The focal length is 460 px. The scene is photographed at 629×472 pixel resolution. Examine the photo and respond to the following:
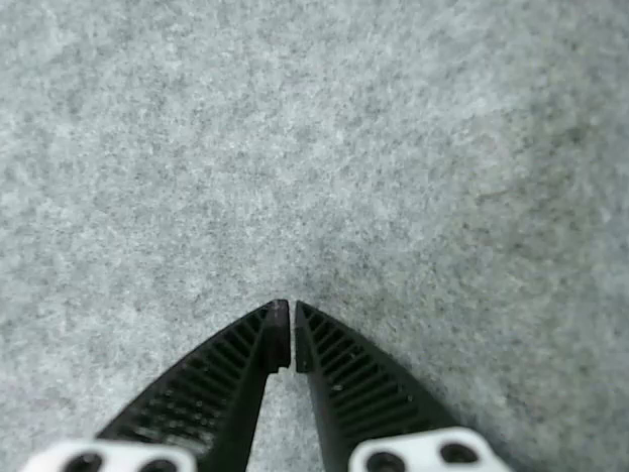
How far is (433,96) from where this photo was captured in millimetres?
139

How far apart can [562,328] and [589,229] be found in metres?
0.03

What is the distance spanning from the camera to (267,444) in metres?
0.14

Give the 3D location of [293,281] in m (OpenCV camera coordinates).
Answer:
(-0.006, 0.014, 0.139)

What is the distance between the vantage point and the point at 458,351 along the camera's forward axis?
133mm

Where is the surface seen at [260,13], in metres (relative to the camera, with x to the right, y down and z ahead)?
(-0.017, -0.069, 0.142)

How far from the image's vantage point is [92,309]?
0.14m

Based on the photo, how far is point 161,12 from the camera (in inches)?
5.81

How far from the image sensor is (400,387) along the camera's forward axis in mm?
91

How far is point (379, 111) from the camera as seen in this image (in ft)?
0.46

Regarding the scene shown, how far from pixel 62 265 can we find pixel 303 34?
105 millimetres

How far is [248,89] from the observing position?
0.14 meters

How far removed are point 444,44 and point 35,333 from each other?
6.11 inches

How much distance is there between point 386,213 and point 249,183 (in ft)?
0.14

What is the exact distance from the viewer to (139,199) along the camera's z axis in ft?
0.47

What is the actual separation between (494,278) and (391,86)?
6.5 cm

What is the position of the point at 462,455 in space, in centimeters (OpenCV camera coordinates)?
(2.4, 3.5, 7.4)

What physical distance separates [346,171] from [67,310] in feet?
0.32
